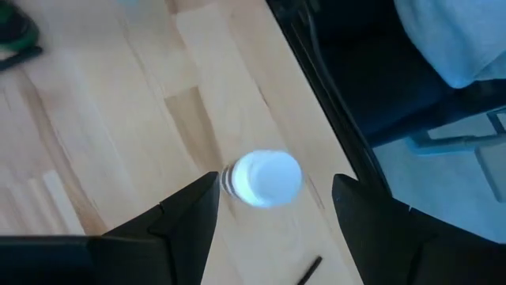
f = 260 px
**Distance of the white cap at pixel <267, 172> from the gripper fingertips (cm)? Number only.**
1.9

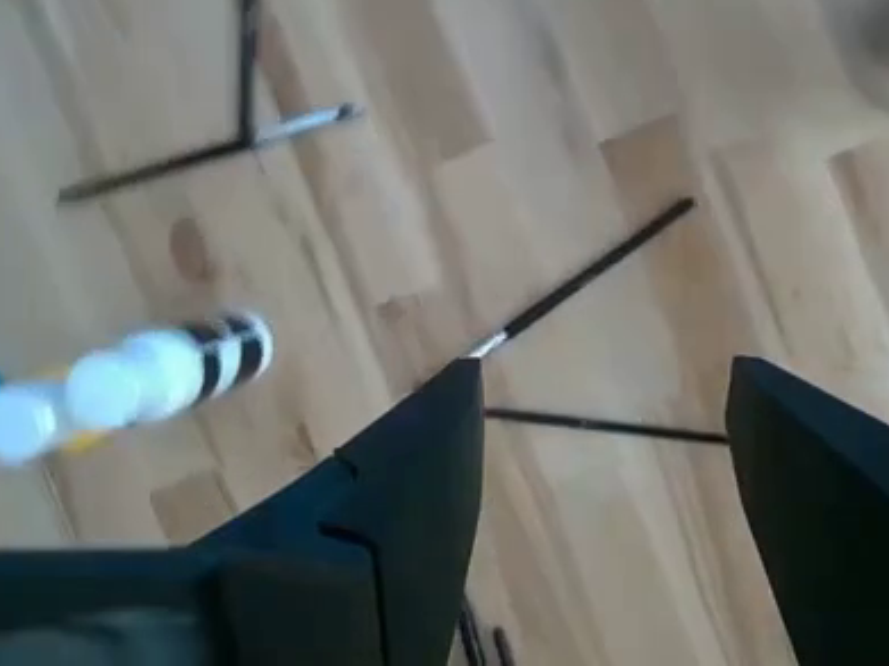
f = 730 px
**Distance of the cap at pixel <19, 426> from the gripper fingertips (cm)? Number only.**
24.5

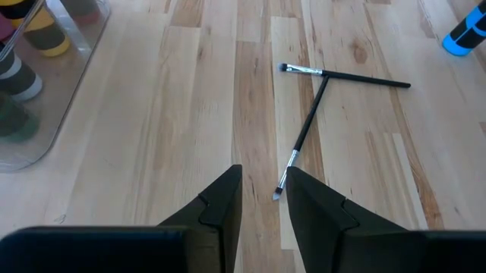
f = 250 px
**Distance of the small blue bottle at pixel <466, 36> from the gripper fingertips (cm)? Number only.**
34.3

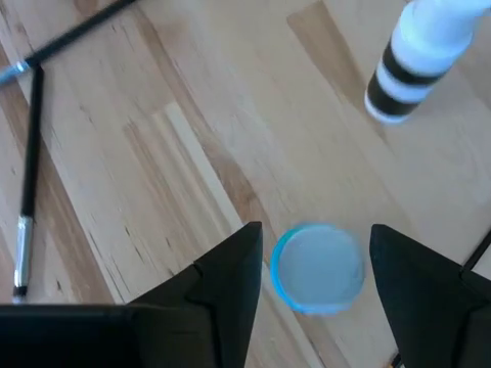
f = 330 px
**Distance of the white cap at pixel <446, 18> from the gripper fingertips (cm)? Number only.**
10.1

